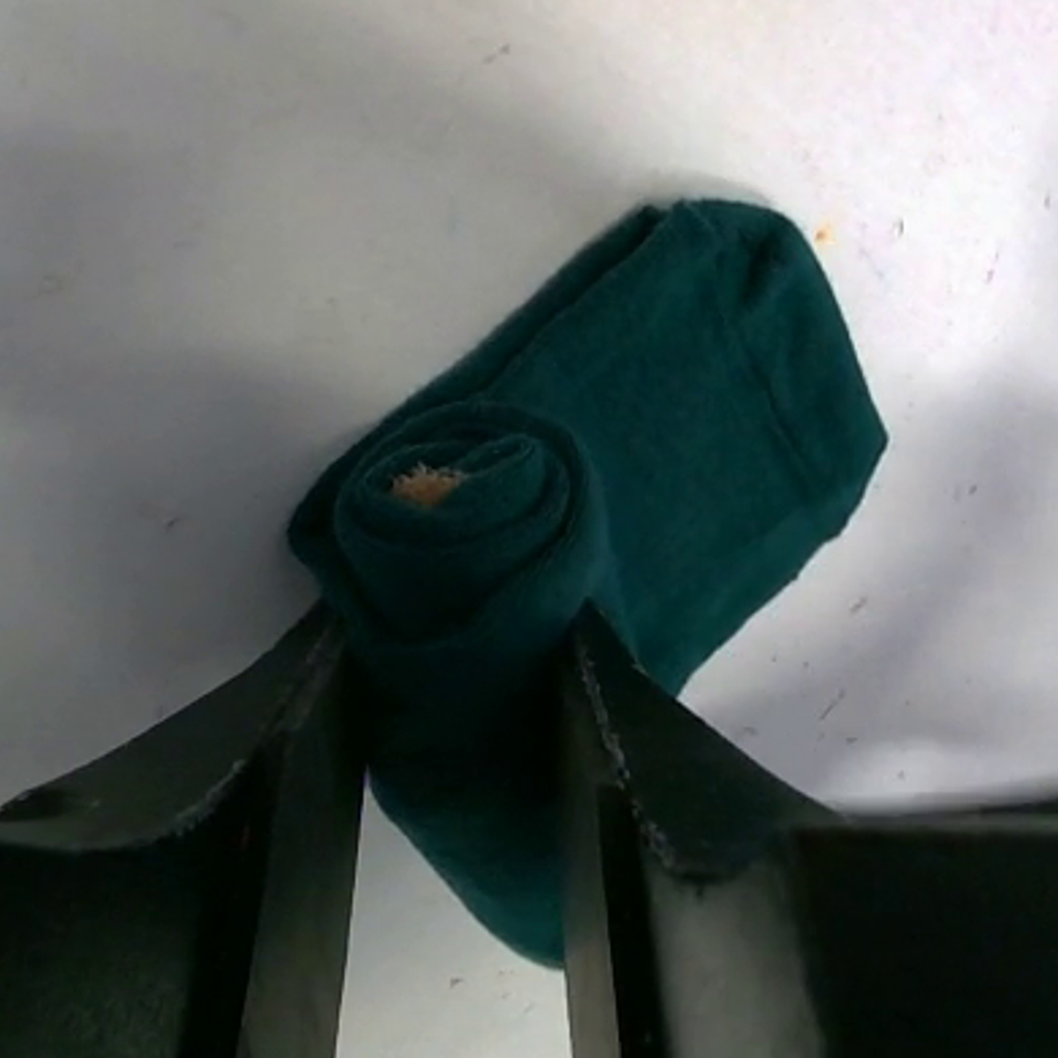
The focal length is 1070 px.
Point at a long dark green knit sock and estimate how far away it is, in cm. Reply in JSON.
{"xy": [657, 438], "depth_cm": 16.7}
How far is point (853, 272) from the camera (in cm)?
19.2
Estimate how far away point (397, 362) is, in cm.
14.3
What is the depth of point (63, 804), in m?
0.074
